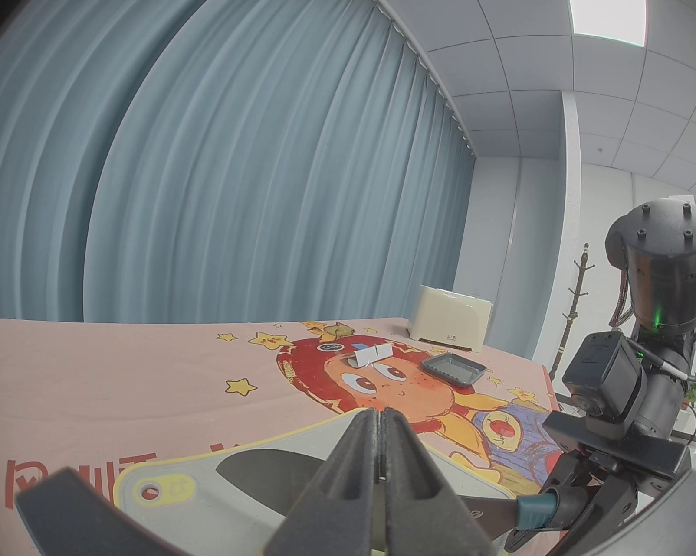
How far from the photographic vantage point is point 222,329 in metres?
0.396

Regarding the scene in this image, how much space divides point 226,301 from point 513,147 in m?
3.393

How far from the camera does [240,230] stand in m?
0.885

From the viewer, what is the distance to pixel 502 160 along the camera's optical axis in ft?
8.154

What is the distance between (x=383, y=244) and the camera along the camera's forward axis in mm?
1556

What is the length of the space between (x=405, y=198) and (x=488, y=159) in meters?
2.060

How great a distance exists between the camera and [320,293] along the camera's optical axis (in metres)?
1.241

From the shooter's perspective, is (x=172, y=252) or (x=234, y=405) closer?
(x=234, y=405)

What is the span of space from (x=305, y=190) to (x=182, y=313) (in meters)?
0.761

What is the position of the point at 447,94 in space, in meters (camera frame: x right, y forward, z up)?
(0.958, 1.820, 1.920)

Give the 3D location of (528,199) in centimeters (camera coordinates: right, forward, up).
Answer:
(221.2, 222.0, 103.8)

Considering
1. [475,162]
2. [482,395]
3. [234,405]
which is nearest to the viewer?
[234,405]

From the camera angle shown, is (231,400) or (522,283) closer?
(231,400)

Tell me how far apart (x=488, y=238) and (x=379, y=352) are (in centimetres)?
282.5

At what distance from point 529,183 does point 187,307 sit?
3.508 metres

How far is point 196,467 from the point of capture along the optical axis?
0.369 feet

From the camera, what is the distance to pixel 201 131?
0.705 meters

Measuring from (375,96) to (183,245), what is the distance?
1.371 metres

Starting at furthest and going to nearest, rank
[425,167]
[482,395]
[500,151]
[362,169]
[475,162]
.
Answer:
[475,162]
[500,151]
[425,167]
[362,169]
[482,395]

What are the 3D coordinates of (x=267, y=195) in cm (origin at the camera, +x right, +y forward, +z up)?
(-34.7, 93.3, 35.6)

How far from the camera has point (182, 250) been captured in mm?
759

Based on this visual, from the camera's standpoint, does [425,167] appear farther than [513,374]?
Yes

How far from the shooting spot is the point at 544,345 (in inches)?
61.44
